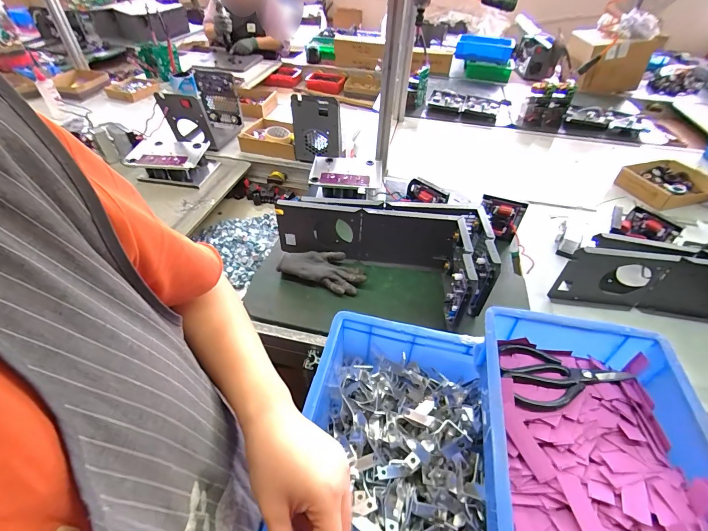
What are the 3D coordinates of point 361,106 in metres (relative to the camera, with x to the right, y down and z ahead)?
(0.036, -0.802, 1.711)

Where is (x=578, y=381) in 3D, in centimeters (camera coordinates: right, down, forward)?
(26.6, 13.7, 40.0)

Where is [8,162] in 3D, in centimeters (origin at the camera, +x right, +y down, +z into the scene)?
(-17.0, -5.1, 16.7)

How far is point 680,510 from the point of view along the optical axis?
303mm

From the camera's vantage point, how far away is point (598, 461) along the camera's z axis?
1.126ft

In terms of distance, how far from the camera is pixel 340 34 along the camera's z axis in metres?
2.016

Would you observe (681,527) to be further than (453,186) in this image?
No

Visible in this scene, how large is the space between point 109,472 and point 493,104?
1715 millimetres

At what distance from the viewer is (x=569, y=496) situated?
316mm

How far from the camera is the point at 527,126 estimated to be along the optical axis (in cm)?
133.7

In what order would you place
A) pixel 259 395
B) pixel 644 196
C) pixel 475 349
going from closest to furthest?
pixel 259 395
pixel 475 349
pixel 644 196

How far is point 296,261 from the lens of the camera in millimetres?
738

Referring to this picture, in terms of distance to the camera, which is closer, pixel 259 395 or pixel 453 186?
pixel 259 395

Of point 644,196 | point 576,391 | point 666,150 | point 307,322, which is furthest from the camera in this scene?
point 666,150

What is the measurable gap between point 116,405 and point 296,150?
1.029 meters

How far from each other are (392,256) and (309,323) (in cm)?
24.9

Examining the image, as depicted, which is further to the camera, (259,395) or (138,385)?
(259,395)

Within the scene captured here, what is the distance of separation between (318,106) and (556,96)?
104.3 centimetres

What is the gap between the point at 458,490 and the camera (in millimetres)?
411

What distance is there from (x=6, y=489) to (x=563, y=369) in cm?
49.2

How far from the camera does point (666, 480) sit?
1.073 ft

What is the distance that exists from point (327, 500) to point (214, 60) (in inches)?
89.52

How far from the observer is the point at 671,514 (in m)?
0.297
